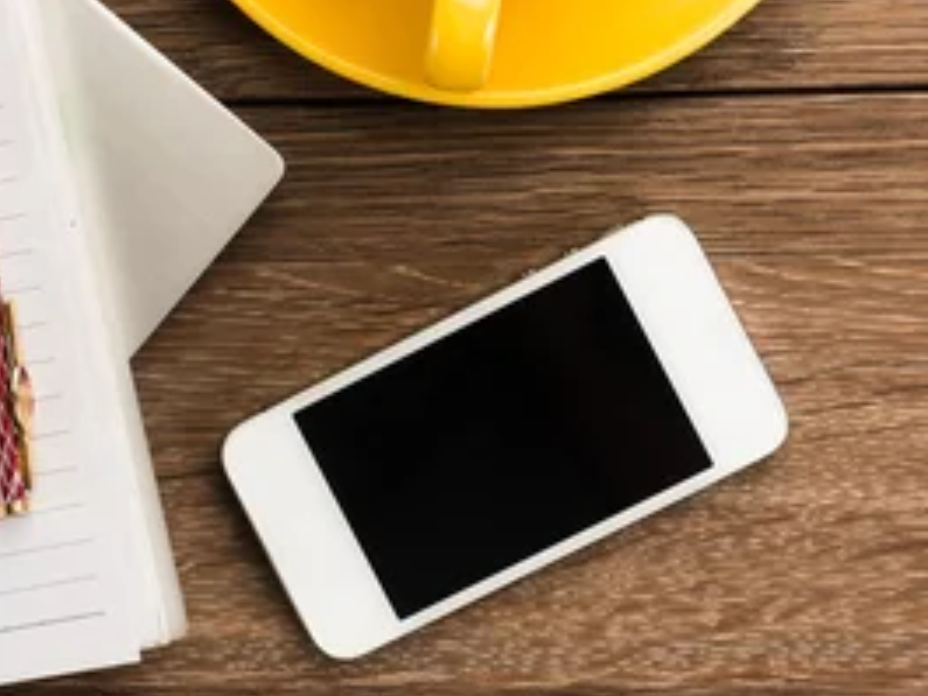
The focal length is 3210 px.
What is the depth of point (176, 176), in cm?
72.5
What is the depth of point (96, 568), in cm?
69.2
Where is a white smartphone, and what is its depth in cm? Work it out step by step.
Pixel: (502, 435)
Edge pixels: (271, 554), (740, 323)
Size in the image = √((740 - 271)² + (554 - 323)²) = 523 px
Actual size ≈ 12.1 cm
Distance = focal length · actual size / size in the image = 3210 · 12.1 / 523 = 74.3 cm
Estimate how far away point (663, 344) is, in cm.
73.6
